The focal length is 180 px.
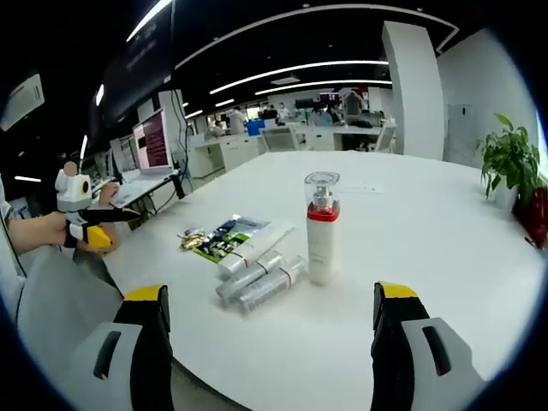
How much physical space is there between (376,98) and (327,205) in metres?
6.515

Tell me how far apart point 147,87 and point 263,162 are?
2.439ft

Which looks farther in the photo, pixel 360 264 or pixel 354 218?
pixel 354 218

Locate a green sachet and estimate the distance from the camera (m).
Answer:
(221, 237), 0.413 m

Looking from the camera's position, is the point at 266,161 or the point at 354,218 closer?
the point at 354,218

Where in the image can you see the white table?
(445, 248)

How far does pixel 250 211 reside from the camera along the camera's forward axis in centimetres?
51.9

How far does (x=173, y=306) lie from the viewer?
0.245 meters

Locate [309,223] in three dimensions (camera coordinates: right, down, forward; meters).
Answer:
(0.048, 0.021, 0.219)

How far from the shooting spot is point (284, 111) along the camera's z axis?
17.823ft

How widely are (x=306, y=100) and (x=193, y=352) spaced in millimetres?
6251

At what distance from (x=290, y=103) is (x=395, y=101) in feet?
13.401

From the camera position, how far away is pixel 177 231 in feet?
1.561

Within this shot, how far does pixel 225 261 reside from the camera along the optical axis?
0.982ft

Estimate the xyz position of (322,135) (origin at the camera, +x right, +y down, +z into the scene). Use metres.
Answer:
(0.696, -0.952, 2.236)

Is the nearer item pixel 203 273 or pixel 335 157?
pixel 203 273

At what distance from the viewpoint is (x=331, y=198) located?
200mm

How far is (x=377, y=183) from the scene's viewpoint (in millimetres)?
551

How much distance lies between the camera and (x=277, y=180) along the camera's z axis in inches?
28.07
